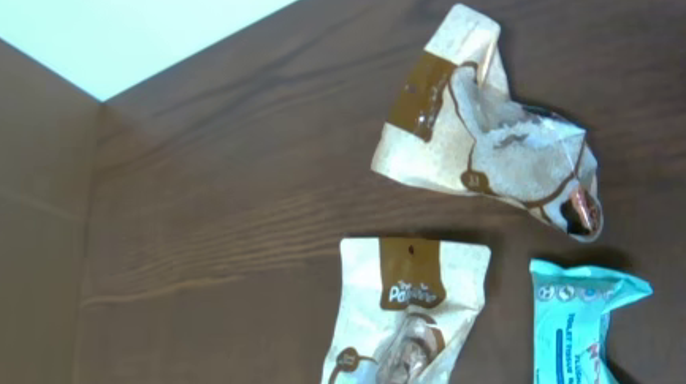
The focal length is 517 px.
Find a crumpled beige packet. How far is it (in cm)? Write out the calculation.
Position in the image: (488, 130)
Edges: (405, 85), (590, 146)
Span in the image = √((590 − 405)² + (146 − 85)²) = 195 px
Actual span ≈ 15.9 cm
Depth = focal length × actual span ÷ span in the image = 517 × 15.9 ÷ 195 = 42.2 cm
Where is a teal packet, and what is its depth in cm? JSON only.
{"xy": [575, 351], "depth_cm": 33.5}
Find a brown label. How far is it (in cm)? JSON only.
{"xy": [412, 268], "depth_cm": 44.2}
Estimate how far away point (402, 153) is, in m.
0.473
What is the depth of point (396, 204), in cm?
48.9
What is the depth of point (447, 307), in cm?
40.3
